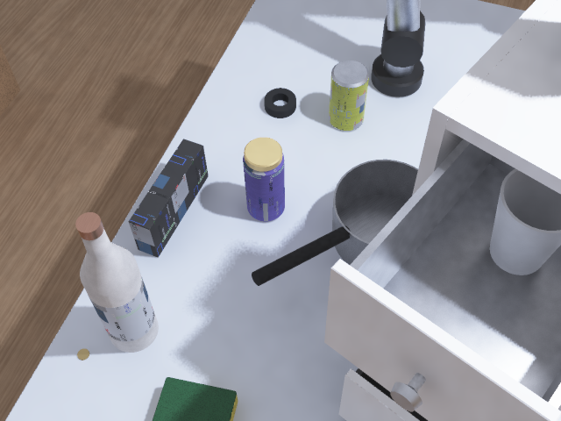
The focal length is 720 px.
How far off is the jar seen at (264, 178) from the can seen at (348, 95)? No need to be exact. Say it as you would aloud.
two hundred forty-seven millimetres

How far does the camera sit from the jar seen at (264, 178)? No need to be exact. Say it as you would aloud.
one thousand one hundred twelve millimetres

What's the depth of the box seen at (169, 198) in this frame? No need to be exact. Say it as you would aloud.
one thousand one hundred forty-two millimetres

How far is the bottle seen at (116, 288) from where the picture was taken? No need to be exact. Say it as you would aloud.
nine hundred thirty-one millimetres

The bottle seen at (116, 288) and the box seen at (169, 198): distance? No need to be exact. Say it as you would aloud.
two hundred forty-six millimetres

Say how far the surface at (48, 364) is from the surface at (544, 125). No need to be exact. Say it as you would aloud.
seven hundred ninety-two millimetres

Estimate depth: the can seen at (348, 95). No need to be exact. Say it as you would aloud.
one thousand two hundred forty-five millimetres

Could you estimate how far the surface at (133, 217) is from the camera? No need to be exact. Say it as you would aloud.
one thousand one hundred twenty-one millimetres

